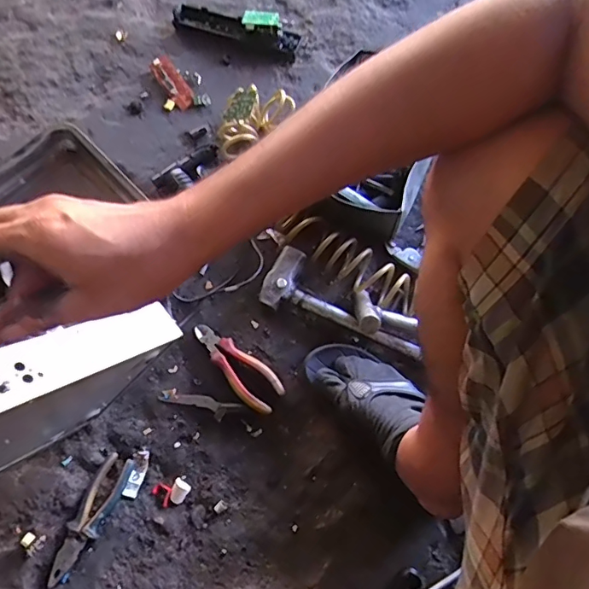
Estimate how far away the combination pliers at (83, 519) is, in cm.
69.1
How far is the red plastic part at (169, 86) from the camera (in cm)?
96.0
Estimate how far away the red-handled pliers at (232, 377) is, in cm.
77.0
